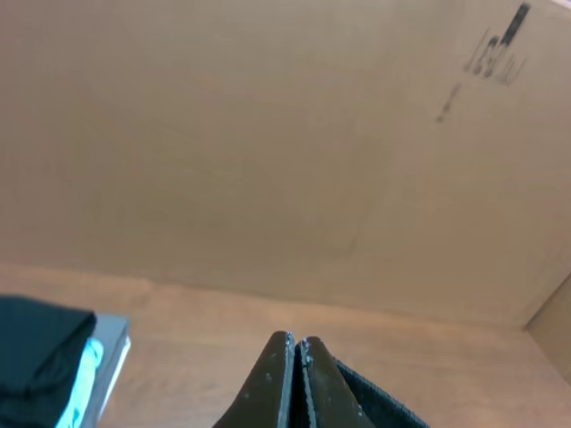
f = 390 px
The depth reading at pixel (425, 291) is one hundred two centimetres.
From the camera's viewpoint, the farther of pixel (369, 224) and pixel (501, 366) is pixel (501, 366).
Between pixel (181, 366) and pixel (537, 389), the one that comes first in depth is pixel (181, 366).
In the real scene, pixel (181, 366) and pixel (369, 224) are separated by forty-nine centimetres, point to point.
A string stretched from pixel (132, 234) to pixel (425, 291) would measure seventy-four centimetres.
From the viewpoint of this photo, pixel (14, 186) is seventy-three centimetres away.
